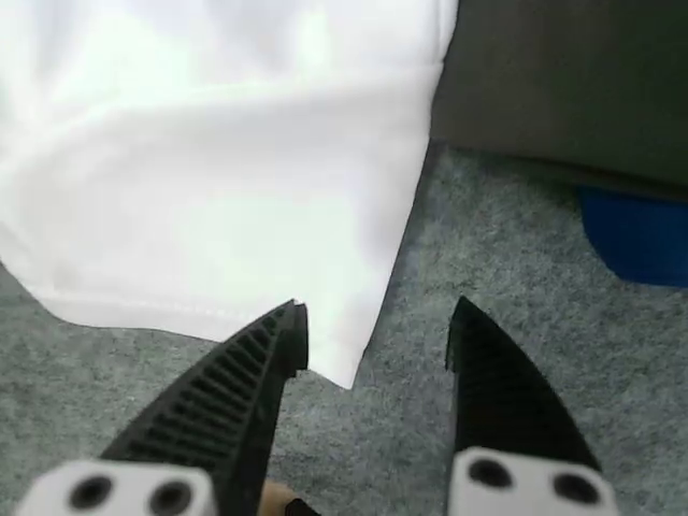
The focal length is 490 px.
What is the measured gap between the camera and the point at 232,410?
0.09 m

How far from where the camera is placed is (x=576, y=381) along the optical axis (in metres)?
0.17

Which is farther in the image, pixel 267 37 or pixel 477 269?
pixel 477 269

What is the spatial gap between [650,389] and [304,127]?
15.3cm

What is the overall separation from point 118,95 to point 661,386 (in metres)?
0.20

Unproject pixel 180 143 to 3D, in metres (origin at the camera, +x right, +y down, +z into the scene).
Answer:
(-0.046, -0.031, 0.140)

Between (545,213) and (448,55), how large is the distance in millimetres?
56

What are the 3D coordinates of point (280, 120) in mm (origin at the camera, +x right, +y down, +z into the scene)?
(-16, -37, 136)

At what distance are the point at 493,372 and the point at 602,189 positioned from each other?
5.8 centimetres

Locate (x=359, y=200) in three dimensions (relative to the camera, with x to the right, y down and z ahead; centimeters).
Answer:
(0.6, -1.6, 14.6)

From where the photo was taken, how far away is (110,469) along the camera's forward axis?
0.07 meters

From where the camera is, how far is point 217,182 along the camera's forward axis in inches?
5.72

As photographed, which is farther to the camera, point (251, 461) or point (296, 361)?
point (296, 361)

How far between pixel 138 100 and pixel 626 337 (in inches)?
6.72

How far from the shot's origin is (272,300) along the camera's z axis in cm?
16.4

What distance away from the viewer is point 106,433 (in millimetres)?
197

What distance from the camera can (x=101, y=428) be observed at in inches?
7.69

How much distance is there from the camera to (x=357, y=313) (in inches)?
6.51

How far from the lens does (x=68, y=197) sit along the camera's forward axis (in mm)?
150

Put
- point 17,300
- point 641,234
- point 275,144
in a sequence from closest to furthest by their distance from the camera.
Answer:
point 641,234, point 275,144, point 17,300

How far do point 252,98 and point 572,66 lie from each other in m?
0.08

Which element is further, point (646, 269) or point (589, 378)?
point (589, 378)

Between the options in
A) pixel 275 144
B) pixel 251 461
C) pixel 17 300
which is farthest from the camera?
pixel 17 300
